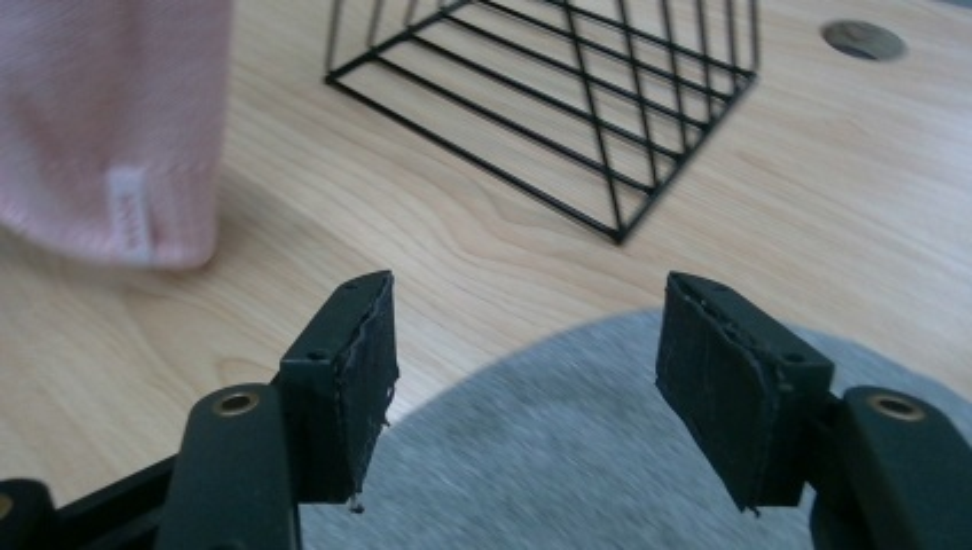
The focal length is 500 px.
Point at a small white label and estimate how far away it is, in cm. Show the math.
Position in the image: (127, 177)
Opposite edges: (110, 217), (146, 214)
Span in pixels = √((146 − 110)² + (217 − 214)²) = 36 px
Actual span ≈ 1.4 cm
Distance = focal length × actual span ÷ span in pixels = 500 × 1.4 ÷ 36 = 19.4 cm
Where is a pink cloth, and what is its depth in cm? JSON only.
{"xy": [113, 63], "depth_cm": 15.7}
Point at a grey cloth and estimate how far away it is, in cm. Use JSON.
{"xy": [549, 459], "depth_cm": 15.8}
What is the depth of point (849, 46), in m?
0.311
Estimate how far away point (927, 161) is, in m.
0.248
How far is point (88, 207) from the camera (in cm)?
18.4
